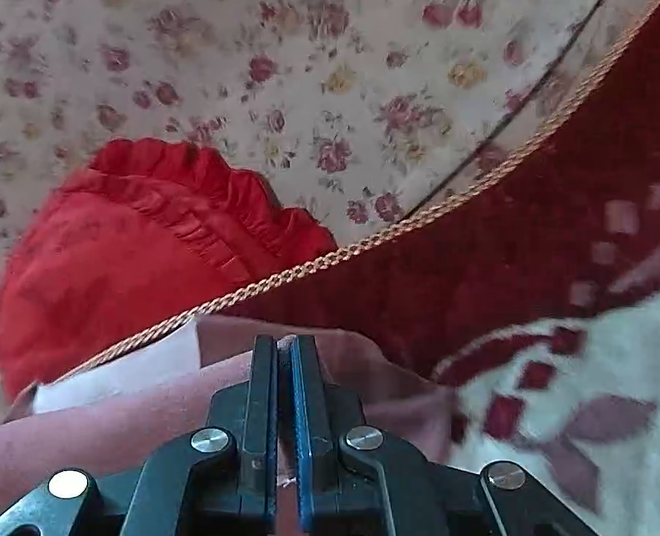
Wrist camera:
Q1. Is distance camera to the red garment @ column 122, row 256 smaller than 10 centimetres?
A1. no

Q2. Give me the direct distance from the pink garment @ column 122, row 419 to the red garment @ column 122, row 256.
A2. I get 19.1 centimetres.

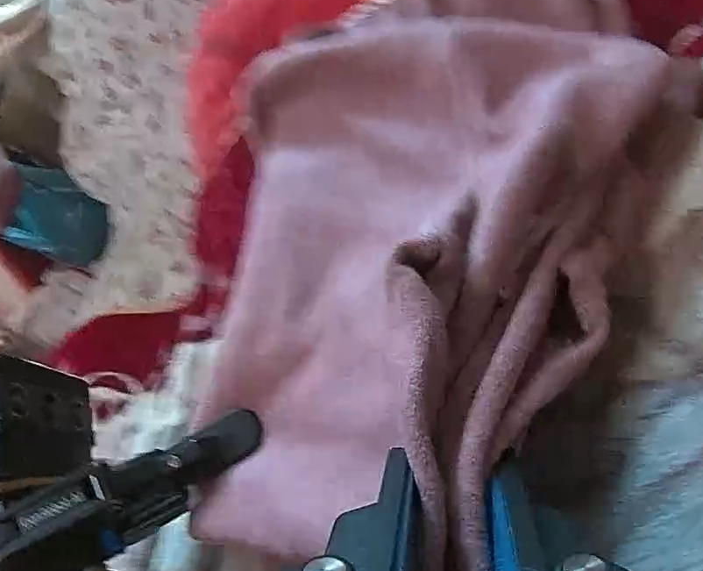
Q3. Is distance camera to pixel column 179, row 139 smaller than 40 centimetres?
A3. no

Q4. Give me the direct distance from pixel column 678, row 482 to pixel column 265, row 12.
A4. I get 35.5 centimetres.

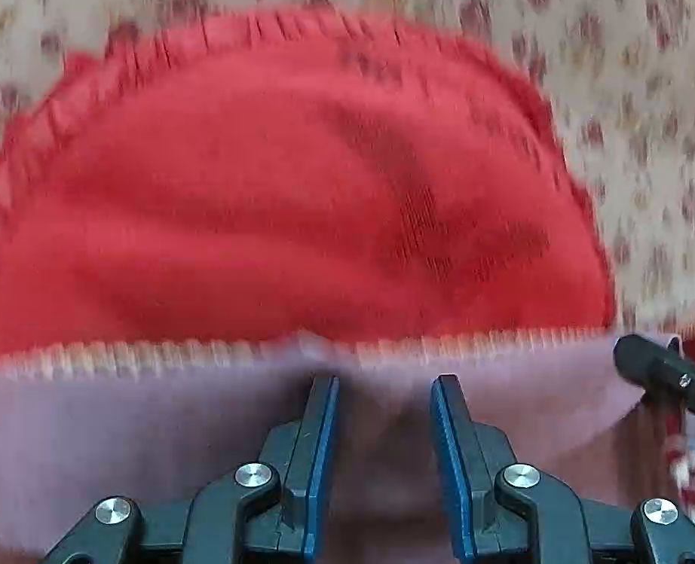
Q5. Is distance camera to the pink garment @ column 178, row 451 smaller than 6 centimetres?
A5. no

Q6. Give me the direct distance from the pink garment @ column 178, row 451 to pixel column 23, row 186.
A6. I get 12.0 centimetres.

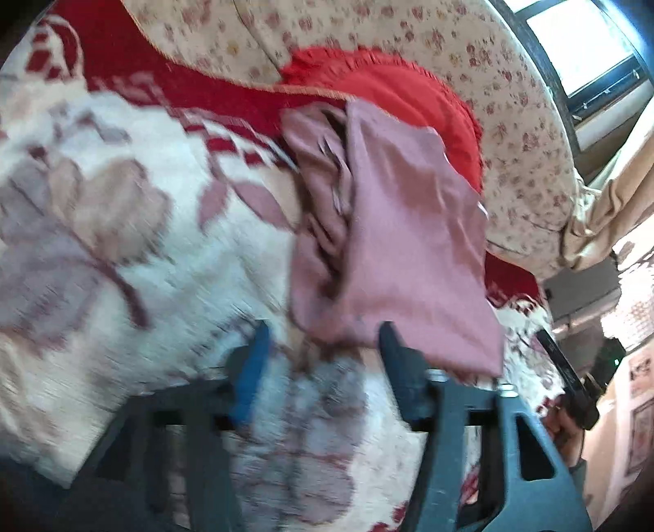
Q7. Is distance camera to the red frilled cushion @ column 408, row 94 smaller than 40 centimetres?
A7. yes

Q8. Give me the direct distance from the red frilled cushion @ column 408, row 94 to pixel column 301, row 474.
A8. I get 40.5 centimetres.

